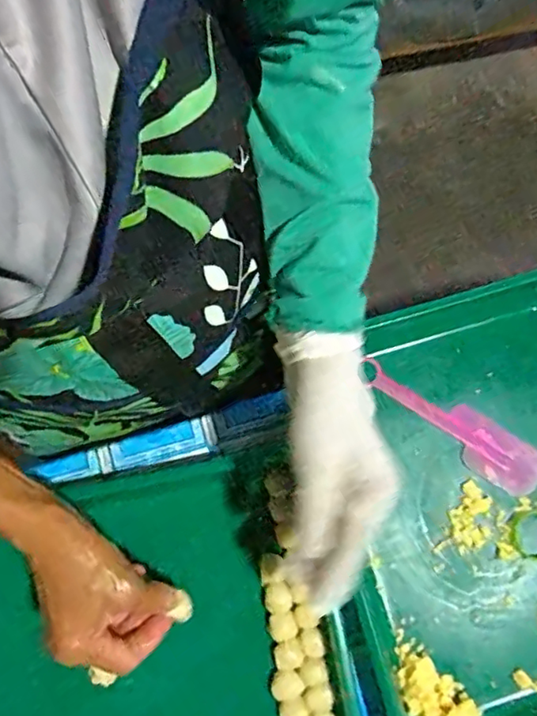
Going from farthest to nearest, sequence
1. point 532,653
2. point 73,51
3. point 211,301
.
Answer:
point 532,653
point 211,301
point 73,51

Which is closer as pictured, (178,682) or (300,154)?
(300,154)

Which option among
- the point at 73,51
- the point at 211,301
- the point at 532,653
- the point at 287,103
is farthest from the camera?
the point at 532,653

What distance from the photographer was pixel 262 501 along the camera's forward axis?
49.5cm

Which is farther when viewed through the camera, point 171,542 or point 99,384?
point 171,542

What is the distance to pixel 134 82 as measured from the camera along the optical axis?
0.181 metres

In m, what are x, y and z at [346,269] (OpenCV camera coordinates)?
(0.048, -0.054, 0.348)

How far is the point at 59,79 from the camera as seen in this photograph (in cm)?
16.9

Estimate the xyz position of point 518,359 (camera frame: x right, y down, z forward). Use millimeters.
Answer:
(229, 2, 513)

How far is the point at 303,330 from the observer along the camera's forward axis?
1.142ft

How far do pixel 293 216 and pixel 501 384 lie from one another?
0.277 metres

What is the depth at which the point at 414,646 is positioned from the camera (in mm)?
469

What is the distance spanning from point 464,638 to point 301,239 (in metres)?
0.361

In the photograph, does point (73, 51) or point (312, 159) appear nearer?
point (73, 51)

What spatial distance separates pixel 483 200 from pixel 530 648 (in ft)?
3.737

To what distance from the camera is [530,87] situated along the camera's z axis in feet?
4.310

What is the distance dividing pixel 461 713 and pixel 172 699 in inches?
9.38

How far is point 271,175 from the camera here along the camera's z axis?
349mm

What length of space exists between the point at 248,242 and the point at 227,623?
0.321m

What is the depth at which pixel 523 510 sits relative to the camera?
485 mm

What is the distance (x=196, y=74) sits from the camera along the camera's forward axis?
19.7 cm

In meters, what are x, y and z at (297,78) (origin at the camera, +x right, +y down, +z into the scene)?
(0.017, -0.155, 0.320)

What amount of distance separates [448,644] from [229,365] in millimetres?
296
